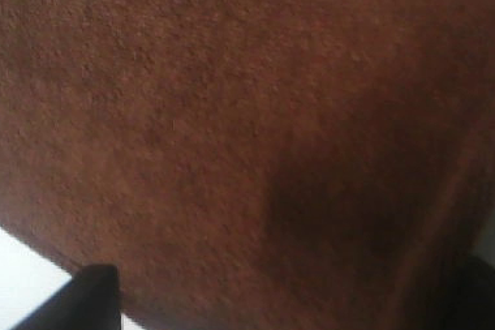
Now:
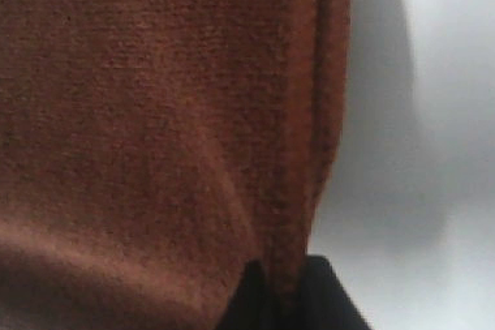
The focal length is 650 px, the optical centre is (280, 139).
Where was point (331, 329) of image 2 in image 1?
on the gripper
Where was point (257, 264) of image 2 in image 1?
on the gripper
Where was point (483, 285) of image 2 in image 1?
out of view
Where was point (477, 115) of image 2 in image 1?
out of view
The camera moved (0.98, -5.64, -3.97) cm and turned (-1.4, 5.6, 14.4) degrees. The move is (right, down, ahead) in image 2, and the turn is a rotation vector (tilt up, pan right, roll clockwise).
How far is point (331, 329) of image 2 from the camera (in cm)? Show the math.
Match in image 1: it moves with the camera, so can't triangulate
Depth by eye ≈ 9.1 cm
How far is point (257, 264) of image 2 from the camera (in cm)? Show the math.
Match in image 1: it moves with the camera, so can't triangulate
Depth by eye ≈ 11.4 cm
